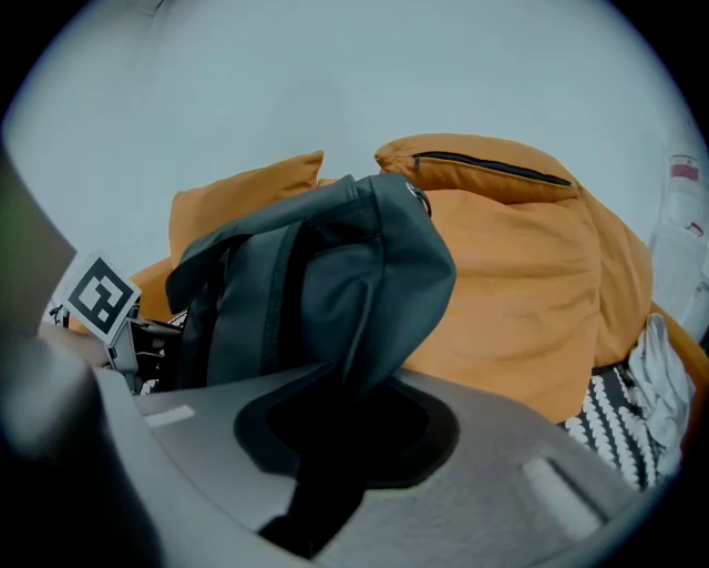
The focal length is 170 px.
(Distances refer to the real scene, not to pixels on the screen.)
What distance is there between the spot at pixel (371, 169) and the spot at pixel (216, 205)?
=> 32.7 cm
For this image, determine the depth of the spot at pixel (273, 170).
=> 22.3 cm
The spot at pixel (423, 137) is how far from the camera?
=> 17.8 cm
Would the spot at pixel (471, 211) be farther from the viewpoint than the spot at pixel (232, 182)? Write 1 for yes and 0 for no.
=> 0
